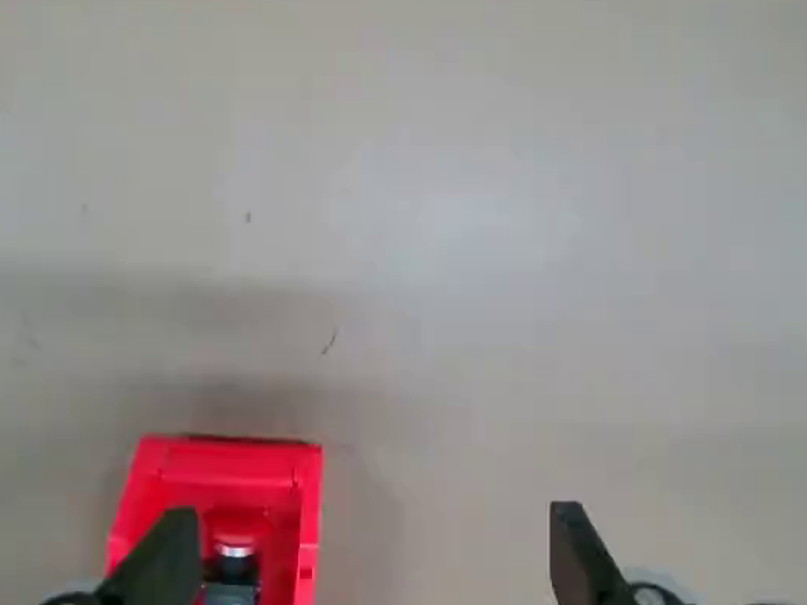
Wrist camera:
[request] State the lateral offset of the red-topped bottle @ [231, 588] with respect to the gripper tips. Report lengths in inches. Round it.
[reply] 4 in to the left
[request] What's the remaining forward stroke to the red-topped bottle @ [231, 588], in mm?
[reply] approx. 221 mm
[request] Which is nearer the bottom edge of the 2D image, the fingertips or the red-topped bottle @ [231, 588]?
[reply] the red-topped bottle @ [231, 588]
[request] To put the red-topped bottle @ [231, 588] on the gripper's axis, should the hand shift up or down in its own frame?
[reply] down
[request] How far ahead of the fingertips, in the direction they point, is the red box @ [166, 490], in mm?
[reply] approx. 202 mm
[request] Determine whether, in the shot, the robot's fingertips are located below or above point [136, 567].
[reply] above
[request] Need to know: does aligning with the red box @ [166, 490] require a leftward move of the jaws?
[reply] yes
